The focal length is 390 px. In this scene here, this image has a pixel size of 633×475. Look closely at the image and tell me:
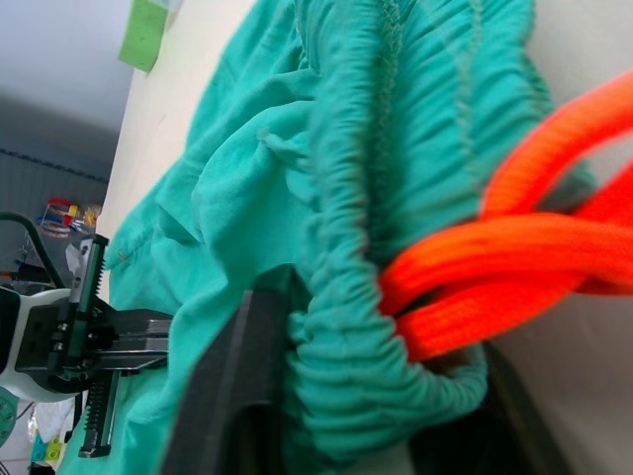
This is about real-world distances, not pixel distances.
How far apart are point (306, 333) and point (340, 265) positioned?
0.042ft

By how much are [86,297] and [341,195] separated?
0.638 ft

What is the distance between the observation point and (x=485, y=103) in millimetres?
65

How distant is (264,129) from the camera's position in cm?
11.3

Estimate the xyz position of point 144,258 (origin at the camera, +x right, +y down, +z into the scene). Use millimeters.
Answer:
(-105, 16, 238)

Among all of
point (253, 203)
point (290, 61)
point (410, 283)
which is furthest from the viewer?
point (290, 61)

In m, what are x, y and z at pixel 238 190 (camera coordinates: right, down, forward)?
(-0.021, -0.012, 0.108)

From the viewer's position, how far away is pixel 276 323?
63 mm

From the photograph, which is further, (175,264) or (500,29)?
(175,264)

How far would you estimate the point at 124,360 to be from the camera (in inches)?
8.03

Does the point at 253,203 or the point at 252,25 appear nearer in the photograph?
the point at 253,203

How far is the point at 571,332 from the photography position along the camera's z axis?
0.07 metres

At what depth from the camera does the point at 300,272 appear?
82mm

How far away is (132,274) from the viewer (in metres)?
0.25

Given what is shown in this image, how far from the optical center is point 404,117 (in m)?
0.07

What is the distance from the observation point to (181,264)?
7.18 inches

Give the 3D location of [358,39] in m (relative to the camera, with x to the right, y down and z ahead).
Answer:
(0.009, -0.039, 0.079)

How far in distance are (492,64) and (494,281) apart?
38 mm

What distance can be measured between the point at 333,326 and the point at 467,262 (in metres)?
0.02

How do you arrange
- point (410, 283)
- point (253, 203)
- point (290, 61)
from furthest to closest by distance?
point (290, 61) → point (253, 203) → point (410, 283)

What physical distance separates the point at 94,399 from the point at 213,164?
180 millimetres

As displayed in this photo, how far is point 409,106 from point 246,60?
13.5 cm

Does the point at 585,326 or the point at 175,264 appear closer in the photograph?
the point at 585,326
